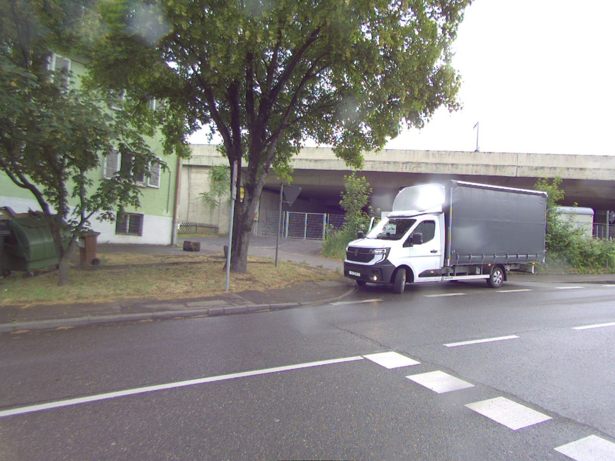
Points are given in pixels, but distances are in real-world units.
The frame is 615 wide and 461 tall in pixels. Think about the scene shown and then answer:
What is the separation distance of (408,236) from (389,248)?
744 mm

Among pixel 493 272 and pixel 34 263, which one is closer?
pixel 34 263

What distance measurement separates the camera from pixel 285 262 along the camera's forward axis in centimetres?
1363

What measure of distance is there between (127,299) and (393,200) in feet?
27.4

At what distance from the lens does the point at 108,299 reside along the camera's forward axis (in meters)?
7.83

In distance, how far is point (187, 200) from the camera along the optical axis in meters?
32.8

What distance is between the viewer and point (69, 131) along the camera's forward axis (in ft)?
23.1

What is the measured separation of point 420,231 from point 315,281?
345 centimetres

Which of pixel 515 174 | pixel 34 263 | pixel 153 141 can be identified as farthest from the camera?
pixel 515 174

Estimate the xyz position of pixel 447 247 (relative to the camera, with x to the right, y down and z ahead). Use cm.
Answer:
(418, 48, 1120)

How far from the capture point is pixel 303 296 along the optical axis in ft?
30.1

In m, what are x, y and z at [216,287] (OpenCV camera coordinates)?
(-2.30, 1.38, 9.63)

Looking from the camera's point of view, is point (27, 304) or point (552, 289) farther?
point (552, 289)

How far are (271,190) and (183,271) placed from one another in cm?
2751

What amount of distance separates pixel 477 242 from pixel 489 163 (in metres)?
19.4

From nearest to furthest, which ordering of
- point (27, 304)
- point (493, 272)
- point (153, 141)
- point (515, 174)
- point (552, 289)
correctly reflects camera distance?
point (27, 304) → point (552, 289) → point (493, 272) → point (153, 141) → point (515, 174)

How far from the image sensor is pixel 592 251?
1807 centimetres

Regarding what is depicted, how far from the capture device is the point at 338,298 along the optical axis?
9.06 m

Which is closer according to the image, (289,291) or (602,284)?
(289,291)

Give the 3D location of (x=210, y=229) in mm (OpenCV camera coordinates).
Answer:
(-8245, -82, 32329)

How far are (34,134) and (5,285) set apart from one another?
126 inches

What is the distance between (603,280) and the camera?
14.8m

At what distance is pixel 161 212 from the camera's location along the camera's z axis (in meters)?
17.9
